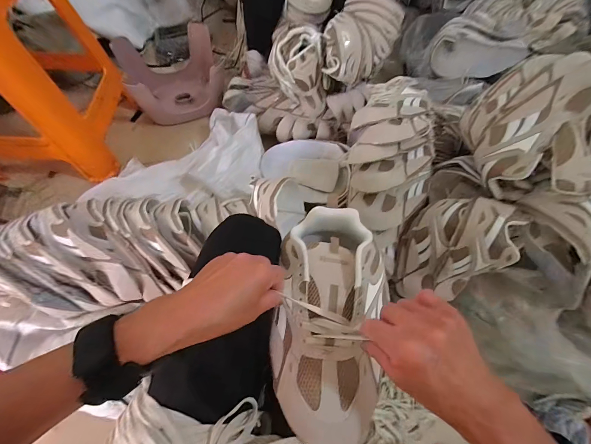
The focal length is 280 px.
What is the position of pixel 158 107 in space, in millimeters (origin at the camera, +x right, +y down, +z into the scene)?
(-461, -385, 931)

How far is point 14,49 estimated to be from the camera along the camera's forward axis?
580 millimetres

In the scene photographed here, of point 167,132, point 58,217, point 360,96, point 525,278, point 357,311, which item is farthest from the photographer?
point 167,132

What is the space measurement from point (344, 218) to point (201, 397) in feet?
0.879

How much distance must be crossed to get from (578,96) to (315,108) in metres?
0.552

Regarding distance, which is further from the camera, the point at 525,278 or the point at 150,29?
the point at 150,29

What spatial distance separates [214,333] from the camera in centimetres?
22.3

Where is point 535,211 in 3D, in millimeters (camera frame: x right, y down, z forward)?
(459, -20, 528)

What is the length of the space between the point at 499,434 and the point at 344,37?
751 millimetres

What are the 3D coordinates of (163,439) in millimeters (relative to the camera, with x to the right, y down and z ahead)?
(-126, 208, 265)

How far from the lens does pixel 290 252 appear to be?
335 millimetres

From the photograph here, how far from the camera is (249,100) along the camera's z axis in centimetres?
94.5

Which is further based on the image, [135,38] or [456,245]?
[135,38]

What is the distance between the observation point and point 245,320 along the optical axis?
0.801 feet

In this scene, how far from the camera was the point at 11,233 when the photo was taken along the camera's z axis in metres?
0.493

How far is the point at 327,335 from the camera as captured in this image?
306 millimetres

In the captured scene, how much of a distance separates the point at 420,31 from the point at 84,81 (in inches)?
48.48

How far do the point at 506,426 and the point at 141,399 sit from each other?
32.6cm

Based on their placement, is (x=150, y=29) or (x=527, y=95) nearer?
(x=527, y=95)

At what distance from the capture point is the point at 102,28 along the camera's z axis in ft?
3.391

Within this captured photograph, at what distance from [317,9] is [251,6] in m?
0.251

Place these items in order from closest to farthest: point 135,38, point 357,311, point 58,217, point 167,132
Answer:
point 357,311 < point 58,217 < point 167,132 < point 135,38

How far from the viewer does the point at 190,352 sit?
0.279 meters
